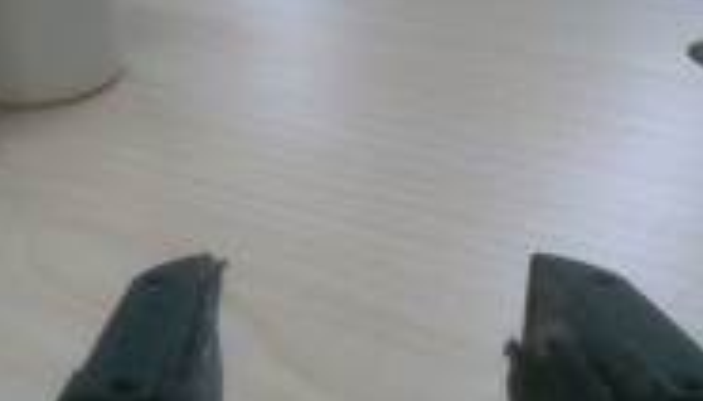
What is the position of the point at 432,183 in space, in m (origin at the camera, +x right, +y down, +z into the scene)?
(0.027, -0.005, 0.285)

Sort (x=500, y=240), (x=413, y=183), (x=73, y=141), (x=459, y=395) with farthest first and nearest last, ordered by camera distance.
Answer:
1. (x=73, y=141)
2. (x=413, y=183)
3. (x=500, y=240)
4. (x=459, y=395)

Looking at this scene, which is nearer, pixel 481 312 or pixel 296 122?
pixel 481 312

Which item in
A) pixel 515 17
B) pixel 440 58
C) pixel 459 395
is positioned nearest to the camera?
pixel 459 395

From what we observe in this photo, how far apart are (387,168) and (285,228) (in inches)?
2.04

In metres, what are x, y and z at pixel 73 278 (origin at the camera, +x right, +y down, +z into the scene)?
(-0.082, 0.023, 0.236)

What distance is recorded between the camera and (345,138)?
0.313m

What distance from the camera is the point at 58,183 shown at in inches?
11.16

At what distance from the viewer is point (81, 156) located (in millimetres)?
300

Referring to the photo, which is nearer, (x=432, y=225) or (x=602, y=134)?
(x=432, y=225)

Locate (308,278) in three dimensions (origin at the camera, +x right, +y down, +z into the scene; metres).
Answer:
(-0.013, 0.023, 0.237)

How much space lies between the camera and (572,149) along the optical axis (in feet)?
1.001

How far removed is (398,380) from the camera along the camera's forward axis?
0.658ft

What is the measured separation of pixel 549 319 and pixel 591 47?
1.054ft

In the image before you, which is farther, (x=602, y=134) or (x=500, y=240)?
(x=602, y=134)

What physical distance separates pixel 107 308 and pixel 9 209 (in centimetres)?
6.9

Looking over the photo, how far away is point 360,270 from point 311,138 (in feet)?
0.284

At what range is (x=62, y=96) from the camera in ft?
1.099

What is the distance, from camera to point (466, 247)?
25.0 centimetres

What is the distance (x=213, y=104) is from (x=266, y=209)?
88mm

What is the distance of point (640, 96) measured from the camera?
346 millimetres

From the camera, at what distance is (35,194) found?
27.7cm
